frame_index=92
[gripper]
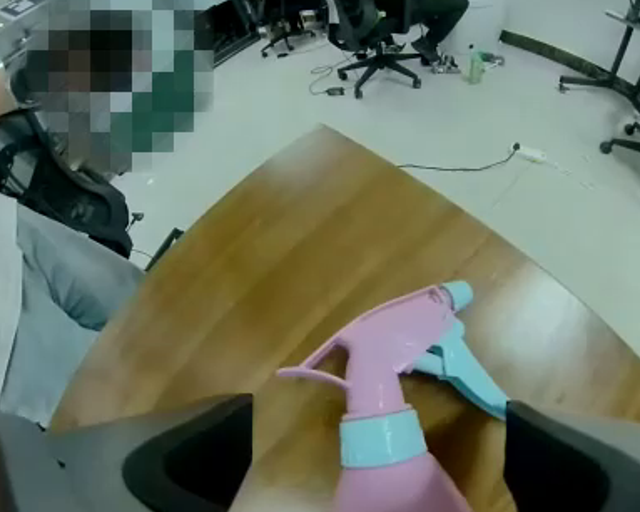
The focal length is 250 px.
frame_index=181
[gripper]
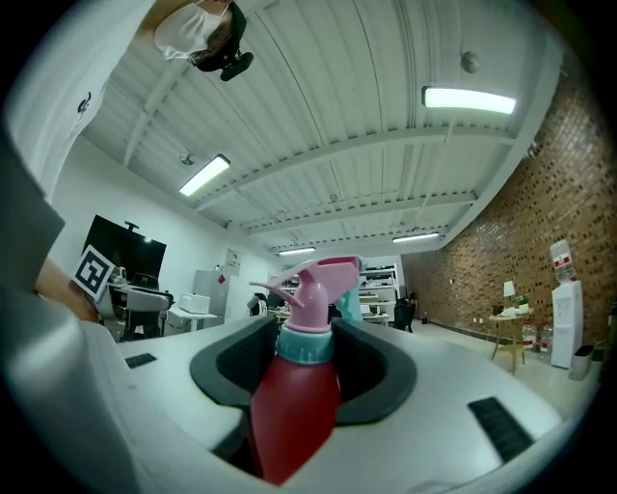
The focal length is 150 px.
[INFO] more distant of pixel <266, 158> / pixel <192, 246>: pixel <192, 246>
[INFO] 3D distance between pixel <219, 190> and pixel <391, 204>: 3393 mm
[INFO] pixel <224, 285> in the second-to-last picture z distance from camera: 189 mm
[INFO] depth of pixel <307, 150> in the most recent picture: 1780 mm
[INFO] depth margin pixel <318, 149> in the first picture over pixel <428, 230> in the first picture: 75 mm
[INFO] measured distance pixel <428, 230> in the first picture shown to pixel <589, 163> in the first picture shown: 1509 mm
